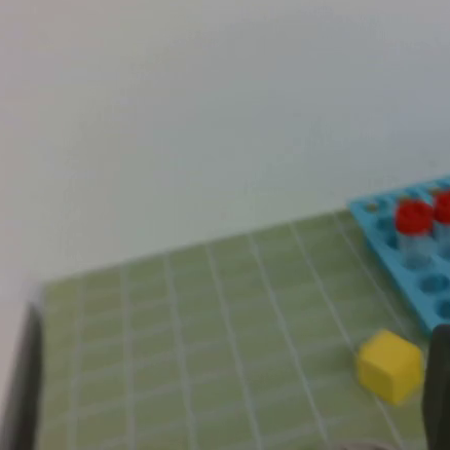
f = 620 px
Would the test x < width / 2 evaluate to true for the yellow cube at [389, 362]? No.
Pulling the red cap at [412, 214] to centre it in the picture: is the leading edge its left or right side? Left.
